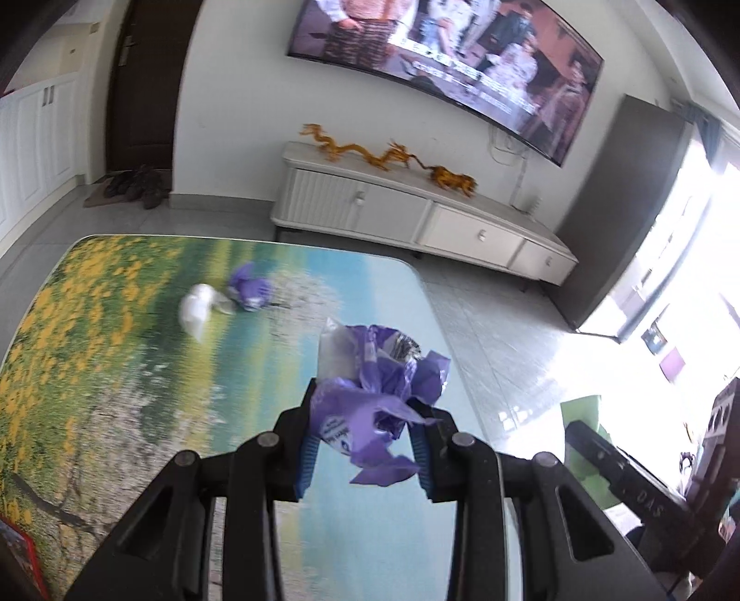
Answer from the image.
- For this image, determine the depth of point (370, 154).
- Relative to the camera, point (370, 154) sits at a depth of 1100 mm.
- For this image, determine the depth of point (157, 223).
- Relative to the camera, point (157, 223) sits at a depth of 1060 mm.
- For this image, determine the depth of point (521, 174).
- Relative to the camera, point (521, 174) sits at a depth of 1338 mm.
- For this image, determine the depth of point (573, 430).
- Relative to the camera, point (573, 430) sits at a depth of 147 mm.
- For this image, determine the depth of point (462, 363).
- Relative to the camera, point (462, 363) sits at a depth of 1011 mm.
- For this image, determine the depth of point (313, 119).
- Relative to the camera, point (313, 119) sits at a depth of 1015 mm.
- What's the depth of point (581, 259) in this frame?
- Point (581, 259) appears at a camera distance of 1476 mm.
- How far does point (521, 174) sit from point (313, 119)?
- distance from point (313, 119) to point (521, 174) is roughly 1180 mm
